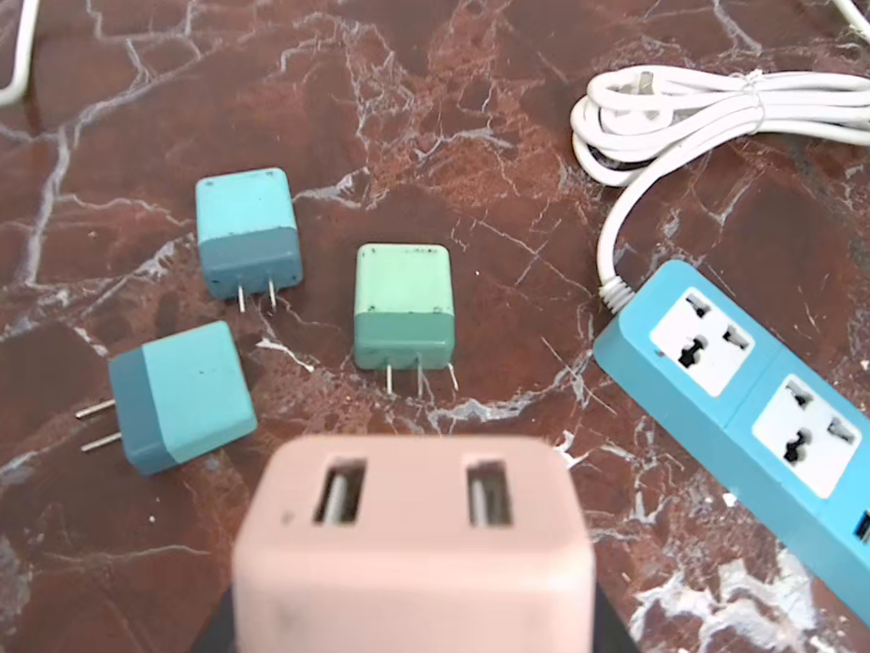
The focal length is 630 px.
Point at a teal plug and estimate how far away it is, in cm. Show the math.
Pixel: (182, 400)
Edges: (141, 346), (180, 463)
Apparent span = sqrt((180 - 141)**2 + (463 - 346)**2) = 123 px
True span ~ 4.4 cm
Depth = focal length * true span / apparent span = 630 * 4.4 / 123 = 22.5 cm
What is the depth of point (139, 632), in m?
0.22
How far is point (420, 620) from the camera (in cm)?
6.6
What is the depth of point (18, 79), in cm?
31.9
